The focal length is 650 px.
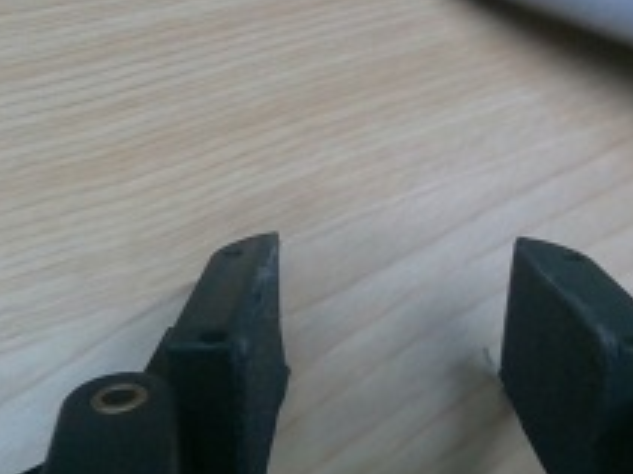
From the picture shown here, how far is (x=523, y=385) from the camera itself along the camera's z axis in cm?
9.1

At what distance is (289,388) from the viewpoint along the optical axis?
0.11 meters

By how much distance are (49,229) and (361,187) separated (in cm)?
6.0

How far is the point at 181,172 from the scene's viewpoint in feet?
0.43

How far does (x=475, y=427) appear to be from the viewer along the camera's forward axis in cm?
10.5

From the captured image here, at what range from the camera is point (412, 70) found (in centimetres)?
14.9

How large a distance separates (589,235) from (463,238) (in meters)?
0.03

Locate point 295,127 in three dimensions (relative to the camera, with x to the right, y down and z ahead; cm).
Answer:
(-0.4, -2.3, 13.8)

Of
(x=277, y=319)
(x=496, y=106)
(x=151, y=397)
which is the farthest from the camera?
(x=496, y=106)

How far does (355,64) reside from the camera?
14.9 cm

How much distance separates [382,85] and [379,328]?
0.06 meters

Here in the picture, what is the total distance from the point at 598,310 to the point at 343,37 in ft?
0.33

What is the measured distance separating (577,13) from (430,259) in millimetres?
75

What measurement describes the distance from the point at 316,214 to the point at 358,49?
0.05 meters

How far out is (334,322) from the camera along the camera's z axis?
0.11 metres

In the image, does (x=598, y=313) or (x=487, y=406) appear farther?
(x=487, y=406)

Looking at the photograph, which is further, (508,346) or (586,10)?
(586,10)

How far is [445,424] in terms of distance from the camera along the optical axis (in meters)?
0.10

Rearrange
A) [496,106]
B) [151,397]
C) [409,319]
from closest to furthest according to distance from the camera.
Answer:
[151,397]
[409,319]
[496,106]

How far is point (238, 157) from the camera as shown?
0.437ft

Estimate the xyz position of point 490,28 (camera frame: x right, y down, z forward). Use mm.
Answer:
(42, -50, 159)

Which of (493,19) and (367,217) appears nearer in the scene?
(367,217)

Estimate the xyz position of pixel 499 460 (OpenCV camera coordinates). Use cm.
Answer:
(2.9, 3.6, 10.2)
